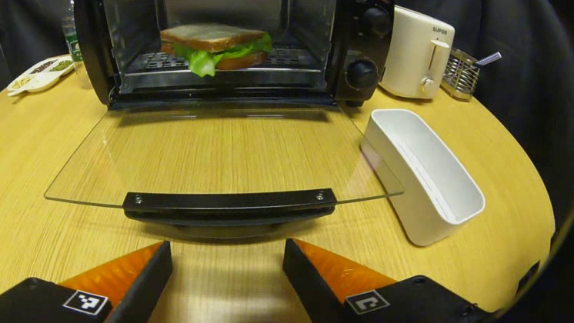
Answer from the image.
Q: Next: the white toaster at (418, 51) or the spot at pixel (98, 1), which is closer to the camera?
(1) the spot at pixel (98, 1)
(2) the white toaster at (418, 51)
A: 1
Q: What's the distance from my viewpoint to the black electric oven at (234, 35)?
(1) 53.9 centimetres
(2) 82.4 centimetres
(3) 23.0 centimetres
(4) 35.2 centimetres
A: 3
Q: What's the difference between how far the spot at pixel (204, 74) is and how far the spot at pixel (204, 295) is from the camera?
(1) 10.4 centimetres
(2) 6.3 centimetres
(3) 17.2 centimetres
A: 1
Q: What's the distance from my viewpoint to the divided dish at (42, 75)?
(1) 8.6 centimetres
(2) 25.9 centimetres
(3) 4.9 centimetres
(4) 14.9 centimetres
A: 2
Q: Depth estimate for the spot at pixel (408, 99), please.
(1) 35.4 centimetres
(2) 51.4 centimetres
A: 1
